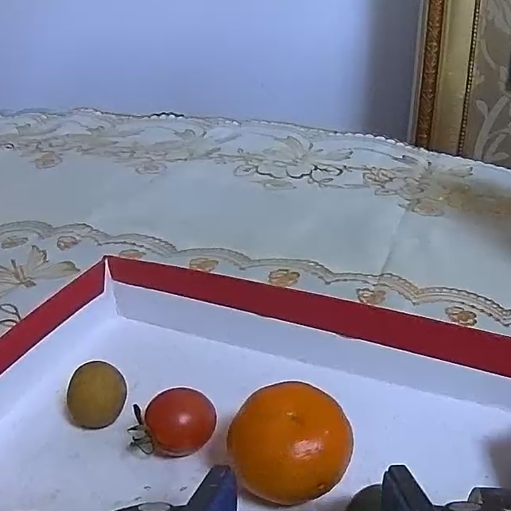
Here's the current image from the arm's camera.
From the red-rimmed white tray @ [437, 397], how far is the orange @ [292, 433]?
9.0cm
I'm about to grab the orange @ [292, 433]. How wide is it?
4.2cm
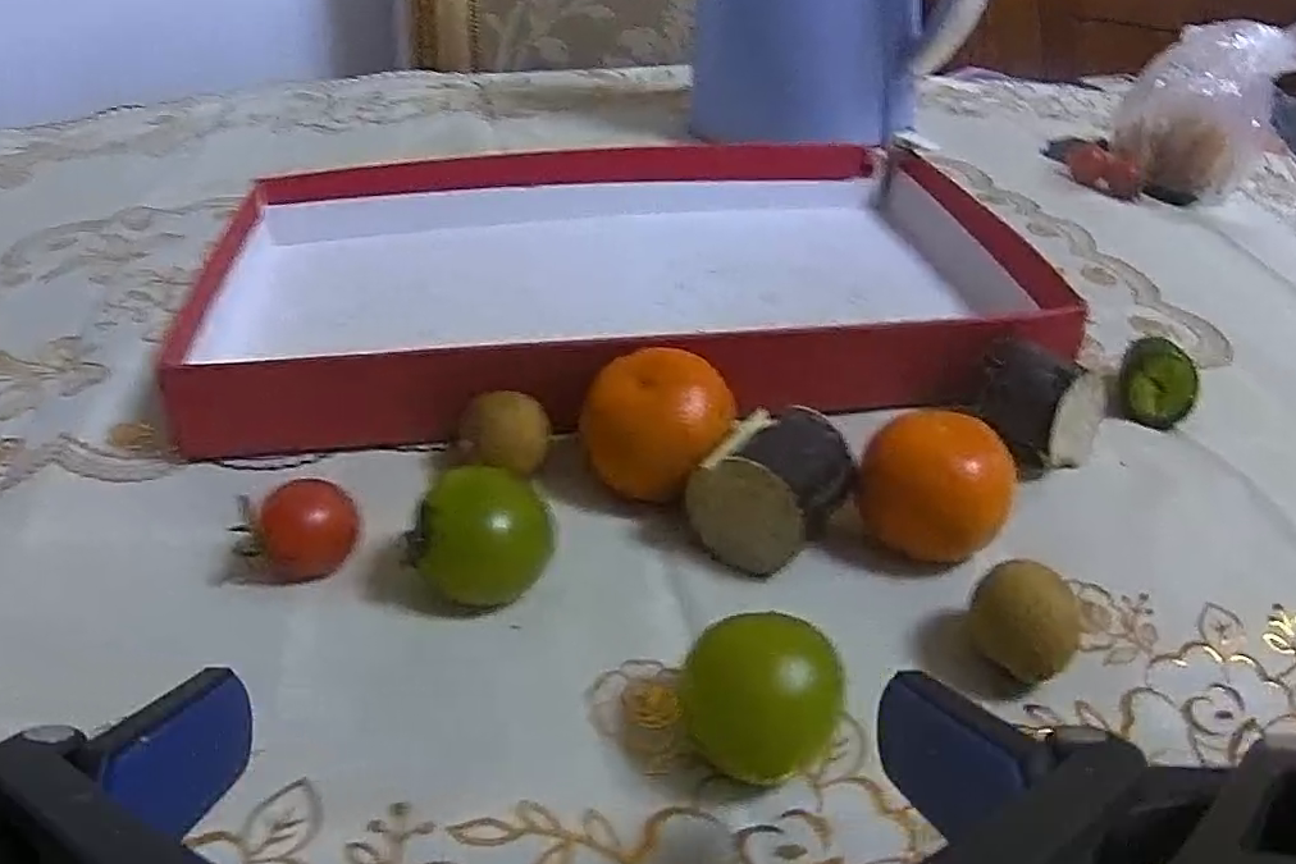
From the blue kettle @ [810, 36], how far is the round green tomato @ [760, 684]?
44.4cm
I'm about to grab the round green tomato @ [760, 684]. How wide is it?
3.2cm
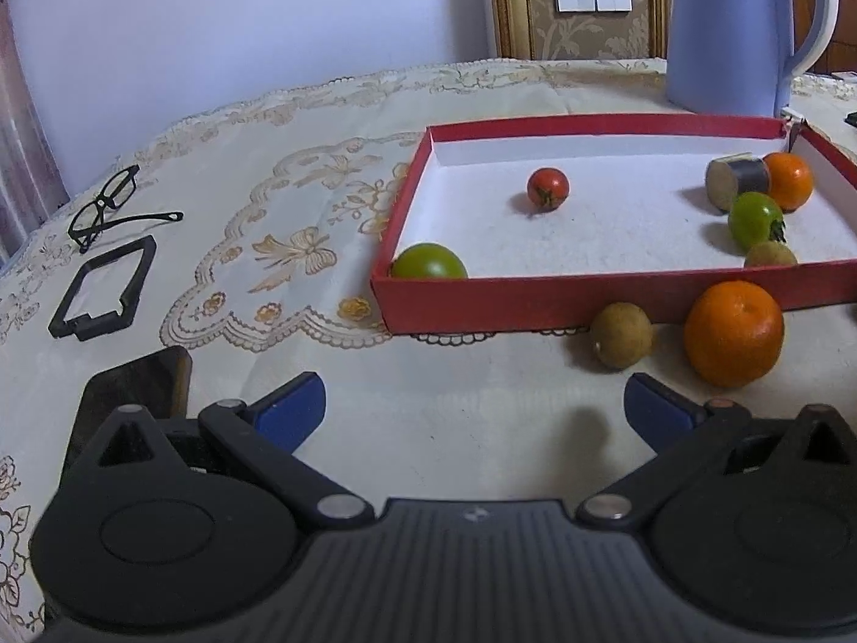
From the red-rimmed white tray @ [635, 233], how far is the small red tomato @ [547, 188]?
5.9cm
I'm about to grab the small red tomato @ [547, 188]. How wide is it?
2.6cm
